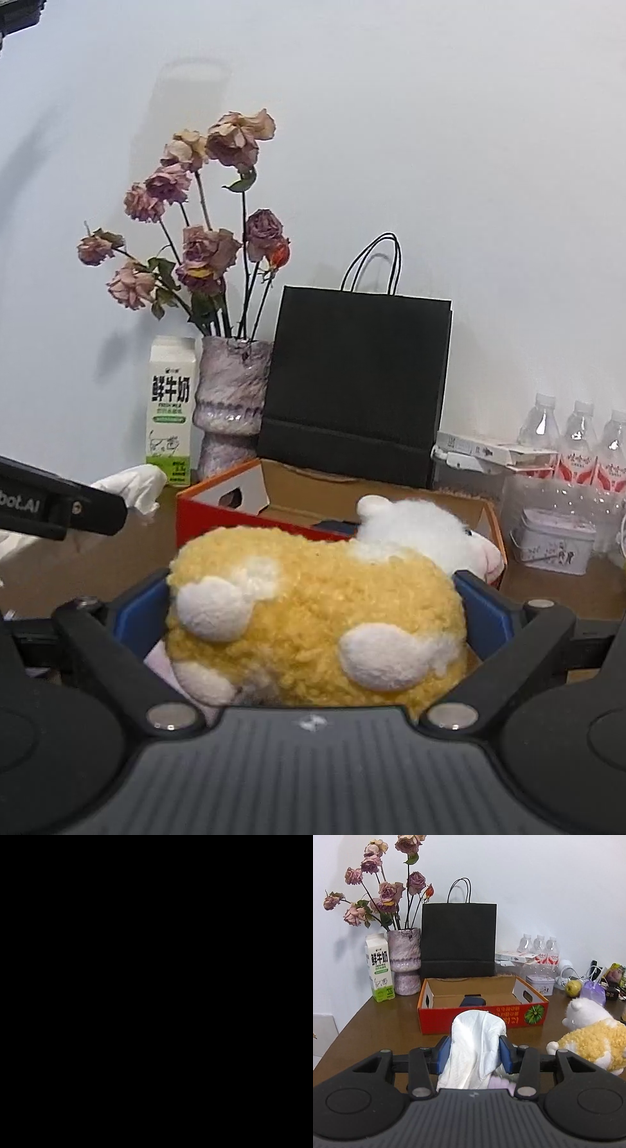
Input: What's the camera's distance to point column 358, row 1058? I need it in millimeters.
Output: About 323 millimeters
Input: Which sits in front relative to the camera, the plush sheep located at column 595, row 1042 or the small tin located at column 540, row 984?
Output: The plush sheep
Input: I'd like the distance from the camera to the black paper bag located at column 458, row 941. I need it in millimeters.
Output: About 600 millimeters
Input: The crumpled white cloth located at column 473, row 1049 or the milk carton located at column 379, row 969: which one is nearer the camera?
Output: The crumpled white cloth
Input: Is point column 570, row 1093 further back in the scene than the green fruit located at column 573, row 988?
Output: Nope
Input: What's the camera's distance to the purple pouch located at column 594, row 992? I need it in millimeters.
Output: About 543 millimeters
Input: What is the Euclidean distance between point column 382, row 938 and the milk carton located at column 379, row 969? I need it in millimeters.
Output: About 106 millimeters
